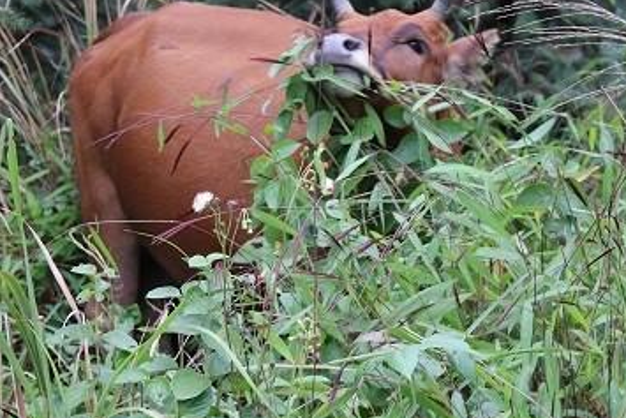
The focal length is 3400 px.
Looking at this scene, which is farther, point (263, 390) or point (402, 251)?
point (402, 251)

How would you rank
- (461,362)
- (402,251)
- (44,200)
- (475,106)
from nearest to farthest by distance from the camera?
(461,362)
(402,251)
(475,106)
(44,200)

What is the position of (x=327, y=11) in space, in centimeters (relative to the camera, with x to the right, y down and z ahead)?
(5, -66, 1137)

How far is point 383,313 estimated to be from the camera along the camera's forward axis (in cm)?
693

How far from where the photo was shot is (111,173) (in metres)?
11.1

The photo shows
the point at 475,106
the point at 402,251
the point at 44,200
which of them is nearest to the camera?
the point at 402,251

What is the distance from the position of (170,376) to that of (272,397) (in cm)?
22

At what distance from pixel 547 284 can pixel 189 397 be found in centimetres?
100

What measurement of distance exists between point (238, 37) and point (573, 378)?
4.74m

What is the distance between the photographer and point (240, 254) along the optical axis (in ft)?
23.6

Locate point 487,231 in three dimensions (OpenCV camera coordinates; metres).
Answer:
(0.38, 0.05, 7.36)

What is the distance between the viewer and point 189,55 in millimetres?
10998

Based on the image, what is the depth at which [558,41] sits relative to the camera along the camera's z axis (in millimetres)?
13035

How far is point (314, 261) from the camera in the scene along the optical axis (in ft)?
24.1

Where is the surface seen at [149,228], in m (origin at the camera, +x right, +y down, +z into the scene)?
(-0.53, 0.06, 11.05)

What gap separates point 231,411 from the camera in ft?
20.7

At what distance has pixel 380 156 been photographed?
8662 millimetres

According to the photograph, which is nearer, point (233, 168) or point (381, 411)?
point (381, 411)

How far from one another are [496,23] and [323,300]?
648 cm

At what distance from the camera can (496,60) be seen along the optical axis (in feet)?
40.2

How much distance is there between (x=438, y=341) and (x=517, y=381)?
1.04ft

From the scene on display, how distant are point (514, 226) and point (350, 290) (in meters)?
1.00

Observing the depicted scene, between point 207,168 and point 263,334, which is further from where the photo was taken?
point 207,168
